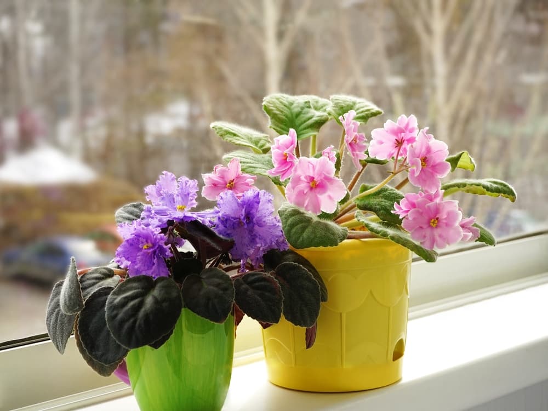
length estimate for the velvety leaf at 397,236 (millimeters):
72
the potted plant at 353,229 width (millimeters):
245
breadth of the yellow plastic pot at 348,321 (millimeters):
127
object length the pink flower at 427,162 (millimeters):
49
